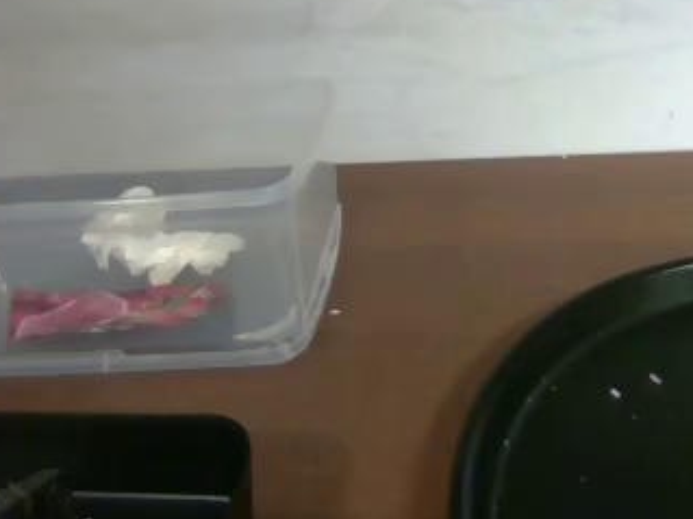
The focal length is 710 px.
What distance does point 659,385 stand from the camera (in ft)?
1.104

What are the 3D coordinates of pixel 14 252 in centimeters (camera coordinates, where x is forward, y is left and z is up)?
(38.7, 17.1, 0.3)

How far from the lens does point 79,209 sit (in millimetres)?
365

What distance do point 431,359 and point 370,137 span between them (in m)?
0.285

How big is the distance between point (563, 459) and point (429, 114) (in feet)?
1.192

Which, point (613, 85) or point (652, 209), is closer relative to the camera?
point (652, 209)

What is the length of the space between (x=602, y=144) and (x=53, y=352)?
44.6 cm

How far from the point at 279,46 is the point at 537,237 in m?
0.270

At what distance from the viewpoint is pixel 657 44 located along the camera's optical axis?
0.535 metres

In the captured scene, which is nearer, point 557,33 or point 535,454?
point 535,454

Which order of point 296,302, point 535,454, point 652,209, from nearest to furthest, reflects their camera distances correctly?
point 535,454, point 296,302, point 652,209

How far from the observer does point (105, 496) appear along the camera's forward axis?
33.1 cm

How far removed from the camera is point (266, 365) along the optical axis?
40.1cm

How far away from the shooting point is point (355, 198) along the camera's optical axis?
574 mm

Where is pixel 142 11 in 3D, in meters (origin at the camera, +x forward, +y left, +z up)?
(0.597, 0.165, 0.203)

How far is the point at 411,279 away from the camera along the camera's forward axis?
46.1cm

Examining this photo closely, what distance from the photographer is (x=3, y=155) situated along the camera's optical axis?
69.4cm

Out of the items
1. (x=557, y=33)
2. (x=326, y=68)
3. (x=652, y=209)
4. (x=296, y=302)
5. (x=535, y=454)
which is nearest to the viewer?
(x=535, y=454)

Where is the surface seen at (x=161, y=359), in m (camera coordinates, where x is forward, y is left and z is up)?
(0.406, 0.101, -0.055)

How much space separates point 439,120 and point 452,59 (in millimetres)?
54

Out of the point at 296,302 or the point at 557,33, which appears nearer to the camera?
the point at 296,302

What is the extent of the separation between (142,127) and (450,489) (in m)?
0.481

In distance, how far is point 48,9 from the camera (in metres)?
0.610
